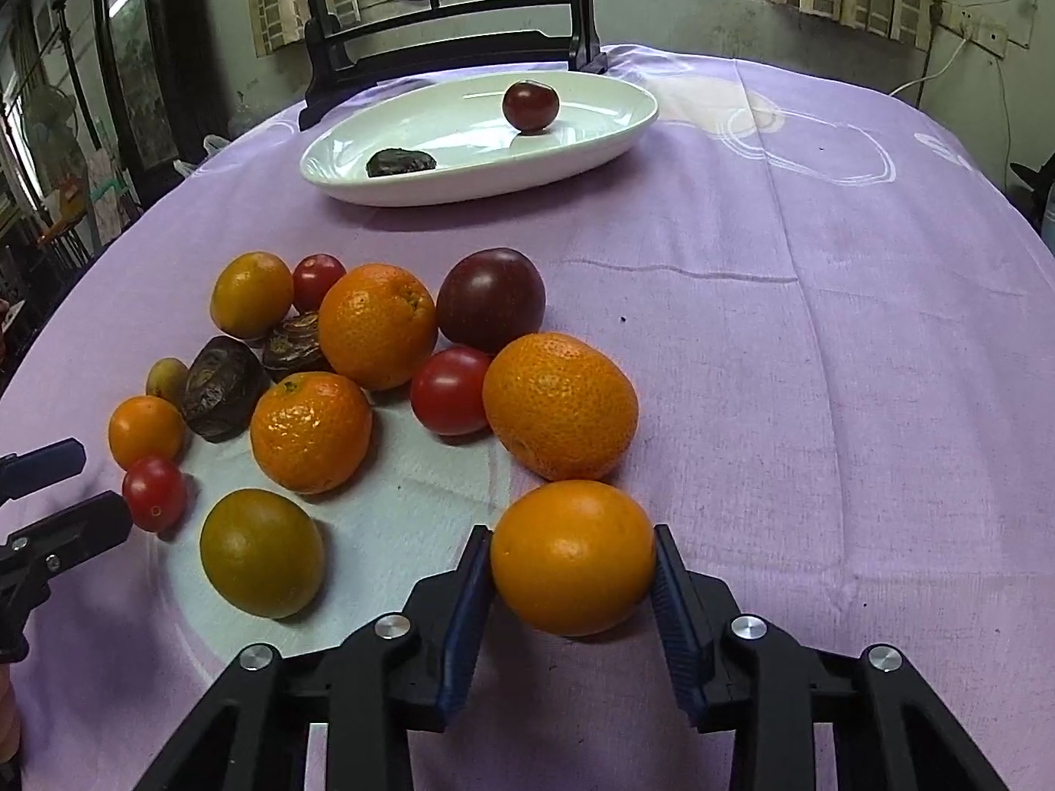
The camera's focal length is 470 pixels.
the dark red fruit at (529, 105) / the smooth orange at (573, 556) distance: 31.7 cm
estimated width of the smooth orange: 3.7 cm
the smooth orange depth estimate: 9.5 cm
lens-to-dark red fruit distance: 28.3 cm
